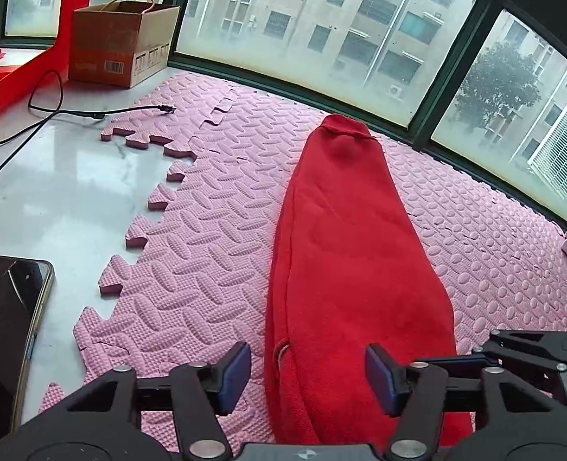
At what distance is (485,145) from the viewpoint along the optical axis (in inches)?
28.53

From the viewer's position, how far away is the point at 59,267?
243 mm

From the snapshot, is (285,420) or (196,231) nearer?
(285,420)

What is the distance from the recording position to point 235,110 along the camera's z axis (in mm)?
545

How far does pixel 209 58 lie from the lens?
698 mm

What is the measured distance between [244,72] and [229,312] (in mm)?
603

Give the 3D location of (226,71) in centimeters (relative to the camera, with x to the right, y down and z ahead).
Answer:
(-12.6, -34.5, 68.3)

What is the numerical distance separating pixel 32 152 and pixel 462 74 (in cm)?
76.2

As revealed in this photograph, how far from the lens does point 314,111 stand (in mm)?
652

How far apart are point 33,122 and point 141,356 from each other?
0.41 m

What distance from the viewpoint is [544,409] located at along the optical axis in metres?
0.06

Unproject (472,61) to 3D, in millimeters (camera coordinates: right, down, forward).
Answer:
(382, -367, 580)

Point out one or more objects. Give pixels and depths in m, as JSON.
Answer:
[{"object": "red garment", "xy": [344, 265], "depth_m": 0.291}, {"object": "cardboard box", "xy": [121, 47], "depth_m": 0.486}, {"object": "pink foam mat", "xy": [214, 237], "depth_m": 0.312}]

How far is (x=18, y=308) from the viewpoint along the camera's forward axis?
0.19 meters

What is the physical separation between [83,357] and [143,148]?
29.0 centimetres

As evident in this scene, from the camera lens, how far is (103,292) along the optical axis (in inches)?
9.41

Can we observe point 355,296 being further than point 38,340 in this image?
Yes

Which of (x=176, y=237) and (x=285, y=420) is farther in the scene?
(x=176, y=237)
